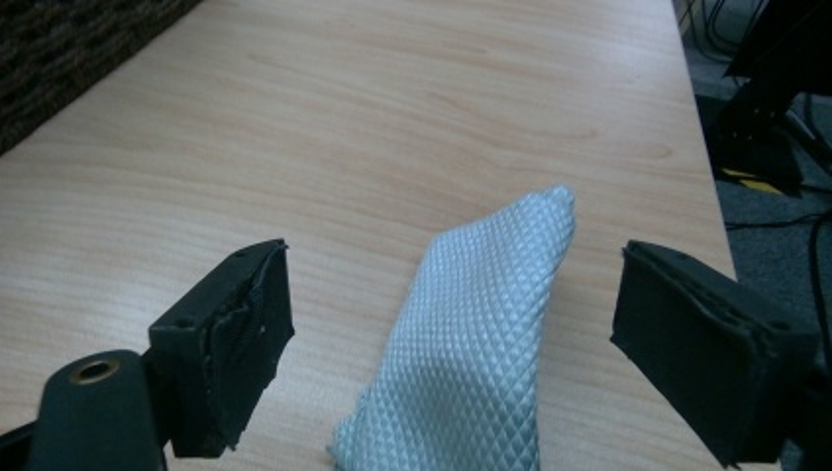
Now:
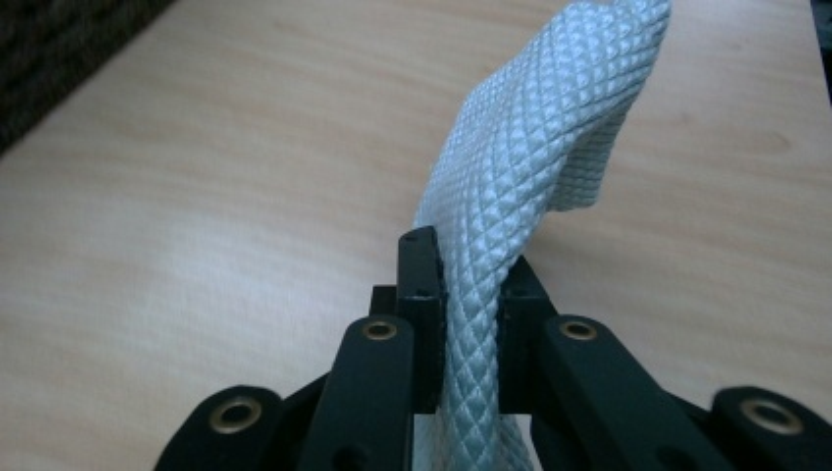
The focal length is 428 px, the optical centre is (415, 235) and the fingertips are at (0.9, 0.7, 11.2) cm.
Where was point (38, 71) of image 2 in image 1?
[33, 88]
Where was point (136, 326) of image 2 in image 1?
[125, 300]
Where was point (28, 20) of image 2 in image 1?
[29, 42]
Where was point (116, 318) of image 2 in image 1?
[106, 295]
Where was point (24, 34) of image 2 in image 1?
[25, 54]
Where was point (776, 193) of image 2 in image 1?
[663, 188]
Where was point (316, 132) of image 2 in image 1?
[289, 142]
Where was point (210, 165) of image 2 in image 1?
[195, 170]
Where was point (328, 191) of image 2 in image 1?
[300, 189]
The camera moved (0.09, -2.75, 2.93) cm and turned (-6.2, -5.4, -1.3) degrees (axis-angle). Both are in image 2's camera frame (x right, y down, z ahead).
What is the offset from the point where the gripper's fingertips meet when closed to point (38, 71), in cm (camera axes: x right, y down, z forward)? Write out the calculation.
Match in image 1: (33, 88)
Lens distortion: small
Without the rotation = (33, 88) rotated by (6.2, 5.4, 1.3) degrees = (89, 39)
Parallax in x = 89 - 38 = 51 px
Pixels from centre = 89 - 415 = -326 px
Depth = (focal length × move right - pixels from centre × move ahead) / parallax = (428 × 0.09 - (-326) × 2.93) / 51 = (38.52 - (-955.18)) / 51 = 993.7 / 51 = 19.5 cm
Right of the camera = (x - centre x) × depth / focal length = (38 - 415) × 19.5 / 428 = -17.2 cm
Down from the camera = (y - centre y) × depth / focal length = (71 - 235) × 19.5 / 428 = -7.5 cm
From the fingertips = (right, down, depth) - fingertips = (-17.2, -7.5, 19.5) - (0.9, 0.7, 11.2) = (-18.1, -8.2, 8.3) cm
If I closed now, would that point be between the fingertips? no
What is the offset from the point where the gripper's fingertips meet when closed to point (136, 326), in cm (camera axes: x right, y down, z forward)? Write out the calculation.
Match in image 1: (125, 300)
Lens distortion: small
Without the rotation = (125, 300) rotated by (6.2, 5.4, 1.3) degrees = (182, 245)
Parallax in y = 245 - 326 = -81 px
Pixels from centre = 245 - 235 = 10 px
Depth = (focal length × move down - pixels from centre × move ahead) / parallax = (428 × (-2.75) - 10 × 2.93) / (-81) = (-1177 - 29.3) / (-81) = -1206.3 / (-81) = 14.9 cm
Right of the camera = (x - centre x) × depth / focal length = (136 - 415) × 14.9 / 428 = -9.7 cm
Down from the camera = (y - centre y) × depth / focal length = (326 - 235) × 14.9 / 428 = 3.2 cm
From the fingertips = (right, down, depth) - fingertips = (-9.7, 3.2, 14.9) - (0.9, 0.7, 11.2) = (-10.6, 2.5, 3.7) cm
If I closed now, would that point be between the fingertips? no
